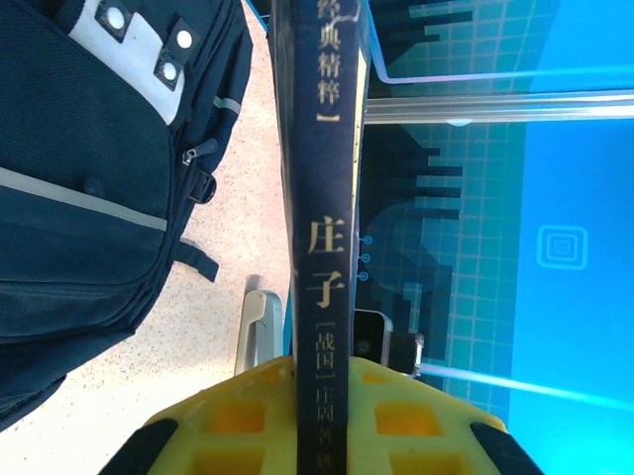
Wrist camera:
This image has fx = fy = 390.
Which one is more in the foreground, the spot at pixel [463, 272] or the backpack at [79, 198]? the backpack at [79, 198]
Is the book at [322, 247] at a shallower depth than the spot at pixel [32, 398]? yep
